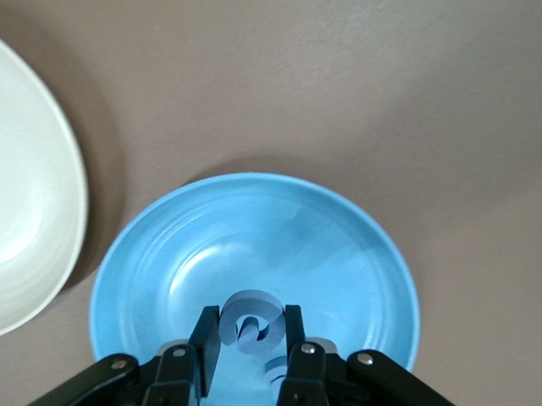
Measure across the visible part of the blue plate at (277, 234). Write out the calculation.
True size ≈ 17.8 cm
Opposite edges: (102, 265), (409, 273)
Size in the image = √((409 - 102)² + (273 - 265)²) = 307 px
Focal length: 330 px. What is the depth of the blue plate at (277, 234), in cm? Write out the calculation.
Depth = focal length × true size / size in the image = 330 × 17.8 / 307 = 19.1 cm
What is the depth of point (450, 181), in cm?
20.2
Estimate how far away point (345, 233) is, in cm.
20.1
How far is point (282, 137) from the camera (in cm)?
19.8
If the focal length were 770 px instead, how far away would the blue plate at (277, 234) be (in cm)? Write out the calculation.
Depth = focal length × true size / size in the image = 770 × 17.8 / 307 = 44.6 cm
